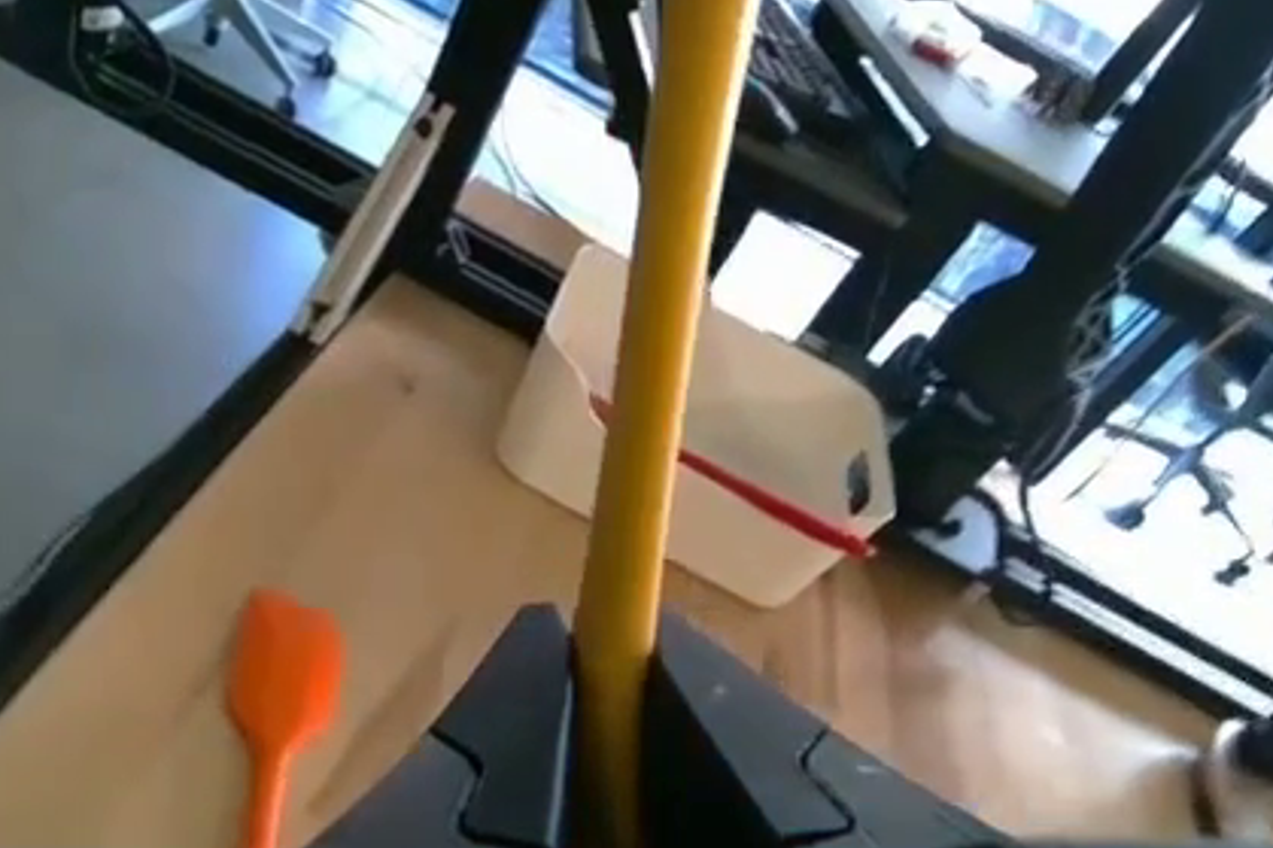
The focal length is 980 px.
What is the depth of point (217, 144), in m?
0.600
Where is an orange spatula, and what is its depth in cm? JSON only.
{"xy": [287, 667], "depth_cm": 36.1}
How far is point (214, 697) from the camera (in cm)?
34.8
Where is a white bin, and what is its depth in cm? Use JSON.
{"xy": [785, 417], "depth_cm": 57.1}
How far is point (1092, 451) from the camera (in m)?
3.173
